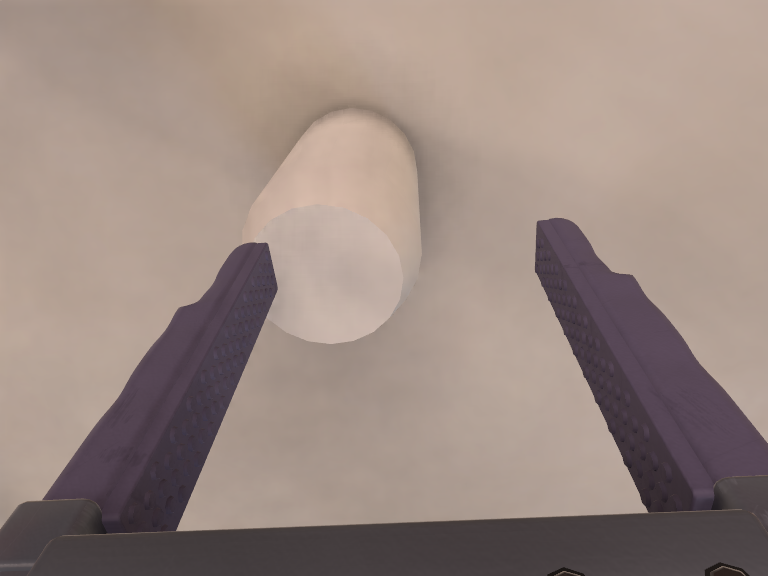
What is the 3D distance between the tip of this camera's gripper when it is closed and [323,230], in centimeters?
3.2

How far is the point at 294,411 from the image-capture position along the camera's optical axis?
1.291 feet

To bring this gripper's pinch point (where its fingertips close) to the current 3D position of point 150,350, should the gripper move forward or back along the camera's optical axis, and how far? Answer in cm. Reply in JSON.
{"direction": "back", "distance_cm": 5.0}

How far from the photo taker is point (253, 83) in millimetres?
285

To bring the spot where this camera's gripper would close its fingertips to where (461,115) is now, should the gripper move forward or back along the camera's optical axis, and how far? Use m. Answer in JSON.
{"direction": "forward", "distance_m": 0.121}

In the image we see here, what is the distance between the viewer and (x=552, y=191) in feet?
1.008

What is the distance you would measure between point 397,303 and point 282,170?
0.069 metres

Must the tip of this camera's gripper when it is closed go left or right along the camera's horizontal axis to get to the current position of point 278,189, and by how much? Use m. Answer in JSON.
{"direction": "left", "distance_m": 0.043}

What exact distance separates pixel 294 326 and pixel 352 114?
12.7cm

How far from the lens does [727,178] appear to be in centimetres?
30.0

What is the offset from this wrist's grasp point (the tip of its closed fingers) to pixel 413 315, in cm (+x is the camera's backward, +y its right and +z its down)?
(-18.2, 1.4, 2.8)

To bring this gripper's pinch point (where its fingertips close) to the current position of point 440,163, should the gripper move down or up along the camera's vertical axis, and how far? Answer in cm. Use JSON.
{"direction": "up", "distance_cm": 5.9}

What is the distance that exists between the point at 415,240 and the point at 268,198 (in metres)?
0.055

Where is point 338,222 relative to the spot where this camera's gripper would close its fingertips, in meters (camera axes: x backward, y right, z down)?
(-0.014, -0.021, -0.012)

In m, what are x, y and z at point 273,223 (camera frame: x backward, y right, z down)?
(-0.183, -0.037, -0.022)

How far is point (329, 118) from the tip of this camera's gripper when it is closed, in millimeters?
134

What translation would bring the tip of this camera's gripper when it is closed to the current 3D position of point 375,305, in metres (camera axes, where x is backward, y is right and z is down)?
(-0.029, -0.009, 0.016)

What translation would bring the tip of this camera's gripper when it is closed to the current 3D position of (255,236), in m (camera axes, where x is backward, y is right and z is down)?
(-0.018, -0.050, -0.008)

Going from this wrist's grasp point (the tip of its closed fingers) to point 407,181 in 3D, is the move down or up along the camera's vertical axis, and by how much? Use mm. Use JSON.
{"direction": "up", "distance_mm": 35}

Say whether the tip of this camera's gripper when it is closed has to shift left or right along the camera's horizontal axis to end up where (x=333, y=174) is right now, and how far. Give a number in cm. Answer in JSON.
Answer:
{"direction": "left", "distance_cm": 2.3}
